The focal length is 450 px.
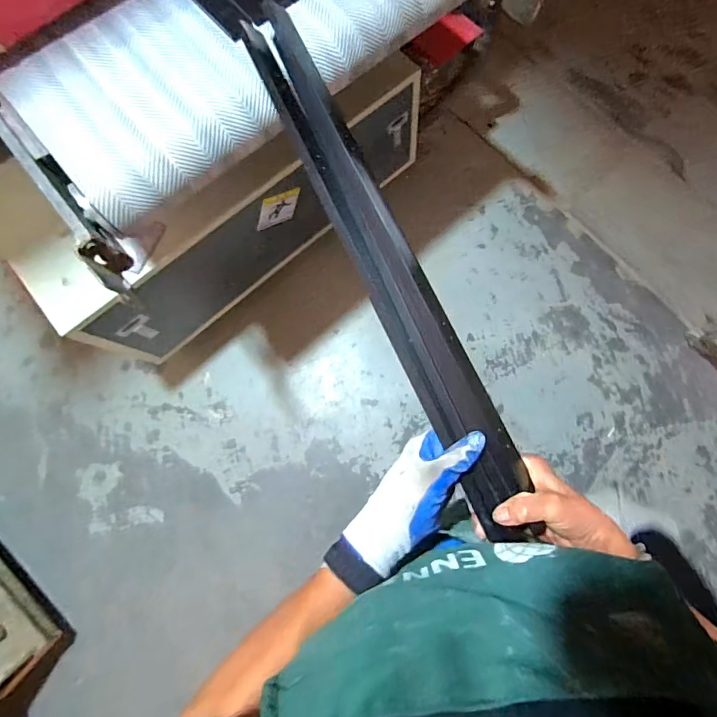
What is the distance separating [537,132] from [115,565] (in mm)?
2129

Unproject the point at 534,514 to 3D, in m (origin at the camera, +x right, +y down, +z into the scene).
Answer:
(0.175, 0.150, 0.457)

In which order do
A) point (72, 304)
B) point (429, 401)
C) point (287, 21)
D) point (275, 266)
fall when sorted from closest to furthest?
point (429, 401) → point (287, 21) → point (72, 304) → point (275, 266)

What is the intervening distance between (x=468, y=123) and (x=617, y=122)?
612mm

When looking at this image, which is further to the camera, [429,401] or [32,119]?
[32,119]

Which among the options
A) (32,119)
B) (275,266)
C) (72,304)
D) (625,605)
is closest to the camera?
(625,605)

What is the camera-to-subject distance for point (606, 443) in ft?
4.695

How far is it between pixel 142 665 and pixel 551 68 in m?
2.497

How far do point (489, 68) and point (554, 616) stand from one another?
1.799m

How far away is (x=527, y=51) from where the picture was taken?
4.906 ft

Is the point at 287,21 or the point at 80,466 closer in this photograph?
the point at 287,21

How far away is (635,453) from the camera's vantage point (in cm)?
142.9

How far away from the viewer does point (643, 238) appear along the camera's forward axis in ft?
5.280

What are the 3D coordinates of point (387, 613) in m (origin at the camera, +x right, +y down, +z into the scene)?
(0.021, 0.158, 0.313)

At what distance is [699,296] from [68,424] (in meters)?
2.264

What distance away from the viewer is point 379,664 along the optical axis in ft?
0.870

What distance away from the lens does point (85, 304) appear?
1073mm

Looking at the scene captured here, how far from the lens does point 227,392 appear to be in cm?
157.5

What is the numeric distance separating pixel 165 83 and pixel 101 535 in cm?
142.9

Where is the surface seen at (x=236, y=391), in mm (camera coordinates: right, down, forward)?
(-393, 95, 1567)

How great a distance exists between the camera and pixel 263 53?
56.8 cm

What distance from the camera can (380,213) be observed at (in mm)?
512
